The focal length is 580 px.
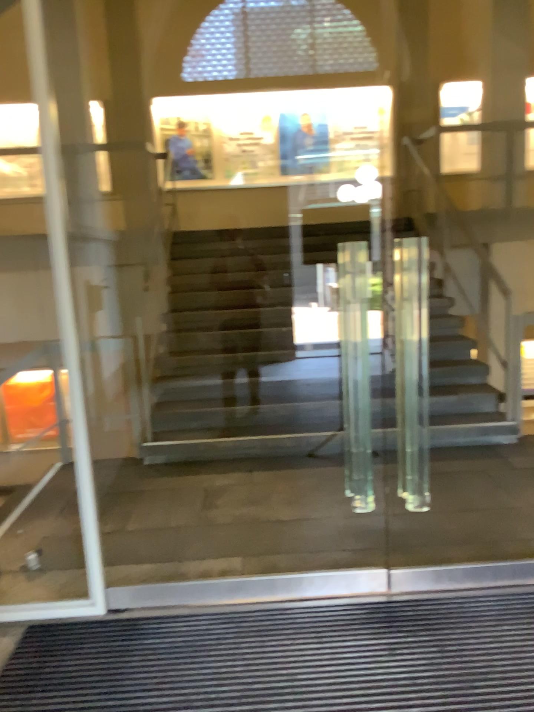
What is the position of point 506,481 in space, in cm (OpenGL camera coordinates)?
(151, -83, -367)

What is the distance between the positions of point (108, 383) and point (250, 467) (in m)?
1.24

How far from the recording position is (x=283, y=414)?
464 centimetres

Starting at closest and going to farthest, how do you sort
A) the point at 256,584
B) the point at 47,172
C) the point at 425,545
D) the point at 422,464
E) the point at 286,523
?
the point at 47,172
the point at 256,584
the point at 425,545
the point at 286,523
the point at 422,464

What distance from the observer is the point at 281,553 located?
9.59 feet

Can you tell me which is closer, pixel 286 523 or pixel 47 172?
pixel 47 172

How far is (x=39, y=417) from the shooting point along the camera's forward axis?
4.35 meters

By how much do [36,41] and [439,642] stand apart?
2.74 meters

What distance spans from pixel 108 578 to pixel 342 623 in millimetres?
1068

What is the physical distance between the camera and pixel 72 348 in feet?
7.70

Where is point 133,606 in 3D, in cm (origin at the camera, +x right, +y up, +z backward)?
(-57, -110, -250)

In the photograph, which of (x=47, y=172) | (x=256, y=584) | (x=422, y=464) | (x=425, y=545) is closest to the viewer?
(x=47, y=172)

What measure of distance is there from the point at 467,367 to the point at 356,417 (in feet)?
8.59

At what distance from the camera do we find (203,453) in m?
4.29

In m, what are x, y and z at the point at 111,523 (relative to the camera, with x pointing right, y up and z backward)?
(-0.89, -1.00, -3.36)

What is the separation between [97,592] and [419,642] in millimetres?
1352

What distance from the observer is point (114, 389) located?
443 cm

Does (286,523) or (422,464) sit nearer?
(286,523)

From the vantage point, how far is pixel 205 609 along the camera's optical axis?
98.8 inches

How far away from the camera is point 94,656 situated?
2271 mm

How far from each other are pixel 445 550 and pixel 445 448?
152cm

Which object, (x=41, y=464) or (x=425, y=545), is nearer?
(x=425, y=545)

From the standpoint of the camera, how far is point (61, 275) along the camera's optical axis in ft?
7.59
